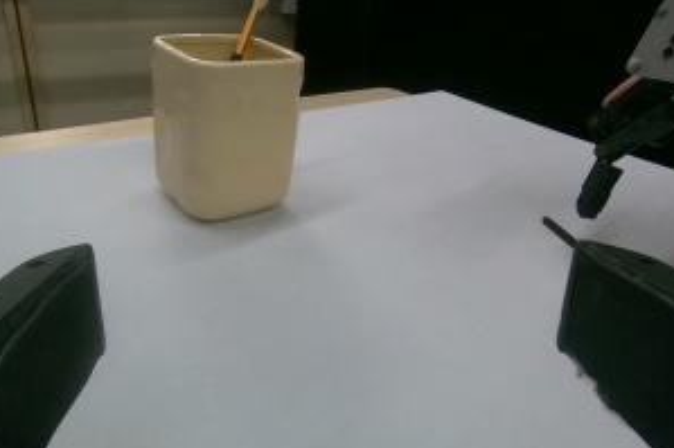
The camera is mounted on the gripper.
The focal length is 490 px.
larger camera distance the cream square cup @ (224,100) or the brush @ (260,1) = the brush
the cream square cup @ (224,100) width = 9.6 cm
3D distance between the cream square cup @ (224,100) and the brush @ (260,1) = 10.9 cm
